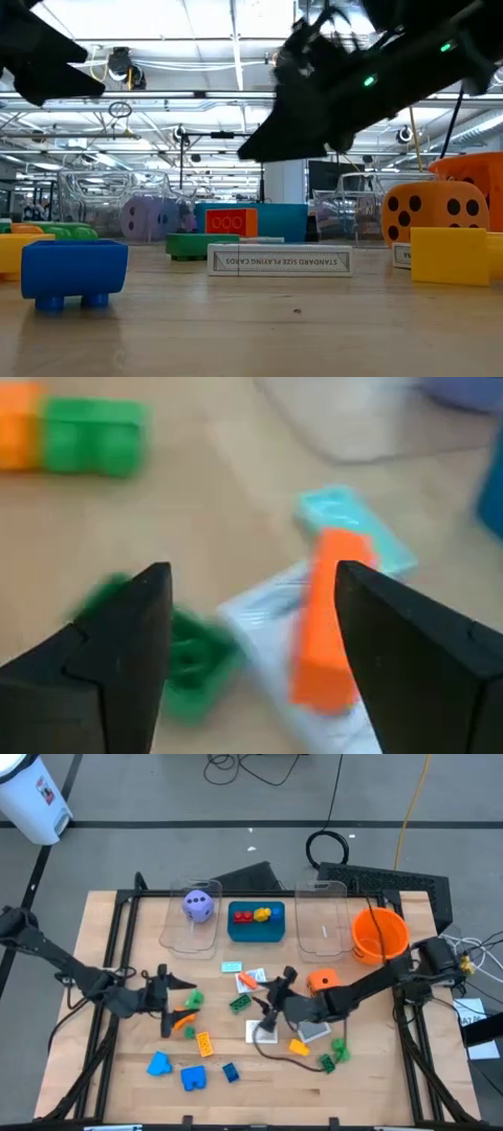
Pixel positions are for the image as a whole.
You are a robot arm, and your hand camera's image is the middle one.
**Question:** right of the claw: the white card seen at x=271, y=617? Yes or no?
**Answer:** yes

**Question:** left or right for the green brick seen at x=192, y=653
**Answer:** left

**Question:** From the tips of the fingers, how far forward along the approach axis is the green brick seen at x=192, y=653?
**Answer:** approx. 5.8 centimetres

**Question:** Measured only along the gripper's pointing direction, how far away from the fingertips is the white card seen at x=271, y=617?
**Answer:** approx. 7.7 centimetres

